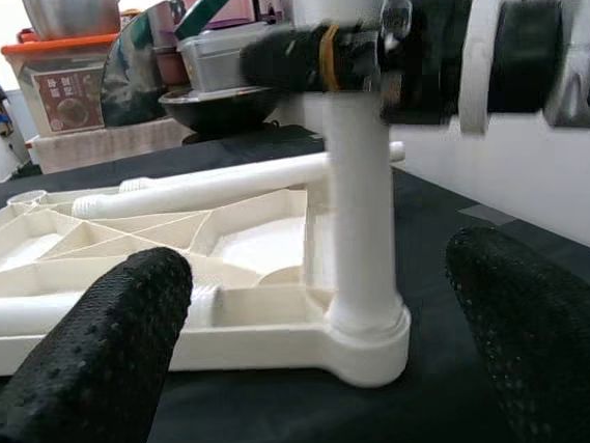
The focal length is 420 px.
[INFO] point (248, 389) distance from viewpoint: 246 millimeters
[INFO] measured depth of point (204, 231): 425 millimeters
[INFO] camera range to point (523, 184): 435 millimeters
